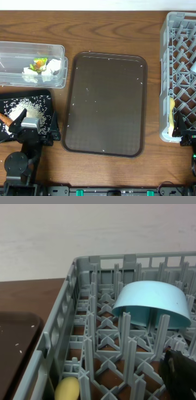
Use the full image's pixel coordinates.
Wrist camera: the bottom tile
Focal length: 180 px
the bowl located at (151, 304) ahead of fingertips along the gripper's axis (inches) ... 5.5
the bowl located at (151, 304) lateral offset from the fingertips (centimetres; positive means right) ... 10.4
